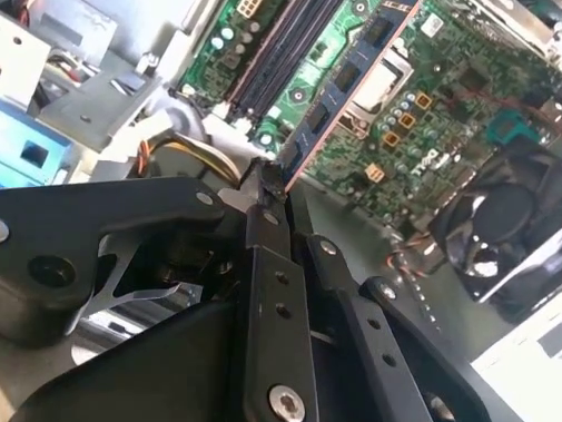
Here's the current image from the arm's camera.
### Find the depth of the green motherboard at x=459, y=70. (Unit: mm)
341 millimetres, roughly.

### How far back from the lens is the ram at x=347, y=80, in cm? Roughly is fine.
Close to 15 centimetres.

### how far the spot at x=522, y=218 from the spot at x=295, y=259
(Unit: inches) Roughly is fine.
Best guess: 8 inches.

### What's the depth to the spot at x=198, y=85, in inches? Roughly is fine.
Its depth is about 13 inches.

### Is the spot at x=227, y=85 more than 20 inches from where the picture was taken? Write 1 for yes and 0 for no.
0

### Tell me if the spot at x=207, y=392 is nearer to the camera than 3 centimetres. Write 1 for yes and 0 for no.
0

